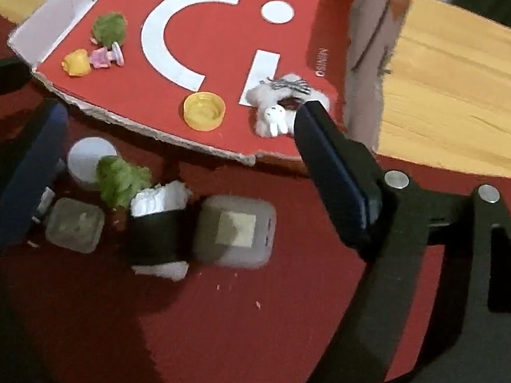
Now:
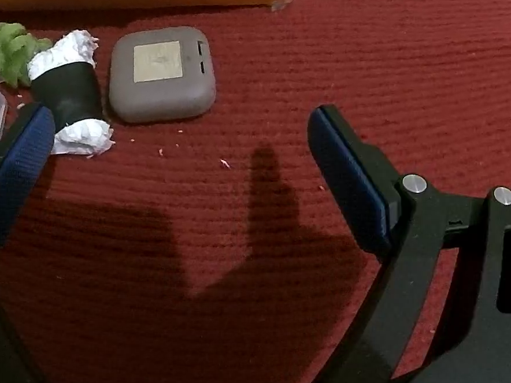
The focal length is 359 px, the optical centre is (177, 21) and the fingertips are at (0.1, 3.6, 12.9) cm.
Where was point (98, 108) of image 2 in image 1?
[181, 247]
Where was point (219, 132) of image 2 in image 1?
[262, 284]
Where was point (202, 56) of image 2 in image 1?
[268, 231]
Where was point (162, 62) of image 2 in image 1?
[239, 230]
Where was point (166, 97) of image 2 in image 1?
[234, 257]
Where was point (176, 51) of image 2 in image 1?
[251, 224]
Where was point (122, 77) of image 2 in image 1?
[206, 234]
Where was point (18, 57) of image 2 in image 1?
[124, 193]
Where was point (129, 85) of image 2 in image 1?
[210, 243]
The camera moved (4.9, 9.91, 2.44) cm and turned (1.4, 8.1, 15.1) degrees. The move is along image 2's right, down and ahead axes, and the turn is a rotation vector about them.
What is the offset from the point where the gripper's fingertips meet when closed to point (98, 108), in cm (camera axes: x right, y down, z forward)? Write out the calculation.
Same point in image 1: (181, 247)
Lens distortion: too large to triangulate
Estimated depth ≈ 15.6 cm
Right of the camera = (x − centre x) × depth / focal length = (98 − 177) × 15.6 / 359 = -3.4 cm
Down from the camera = (y − centre y) × depth / focal length = (108 − 21) × 15.6 / 359 = 3.8 cm
Offset = (right, down, depth) − fingertips = (-3.4, 3.8, 15.6) − (0.1, 3.6, 12.9) = (-3.5, 0.2, 2.7) cm
If I closed now, would that point be between the fingertips? no
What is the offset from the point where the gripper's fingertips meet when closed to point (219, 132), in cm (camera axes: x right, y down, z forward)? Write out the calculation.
Same point in image 1: (262, 284)
Lens distortion: too large to triangulate
Estimated depth ≈ 15.0 cm
Right of the camera ≈ 1.9 cm
Down from the camera ≈ 4.8 cm
Offset = (right, down, depth) − fingertips = (1.9, 4.8, 15.0) − (0.1, 3.6, 12.9) = (1.8, 1.2, 2.1) cm
If I closed now, would that point be between the fingertips? no
